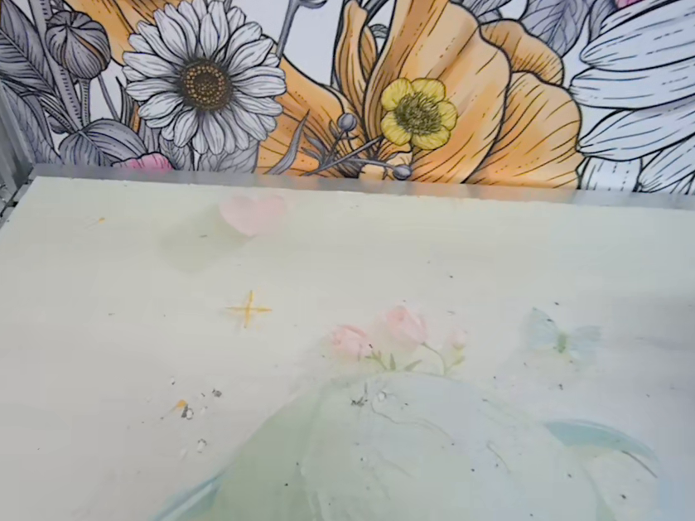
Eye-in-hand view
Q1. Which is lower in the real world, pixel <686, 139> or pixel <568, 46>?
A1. Pixel <686, 139>

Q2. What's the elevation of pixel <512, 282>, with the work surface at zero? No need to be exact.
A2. ~0 mm

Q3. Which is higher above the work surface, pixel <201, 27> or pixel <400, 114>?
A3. Pixel <201, 27>

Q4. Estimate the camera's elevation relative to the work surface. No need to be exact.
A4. ~269 mm

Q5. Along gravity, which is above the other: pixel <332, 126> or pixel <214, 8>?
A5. Pixel <214, 8>

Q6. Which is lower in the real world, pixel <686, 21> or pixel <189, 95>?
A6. Pixel <189, 95>

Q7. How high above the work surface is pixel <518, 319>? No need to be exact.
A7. ~0 mm

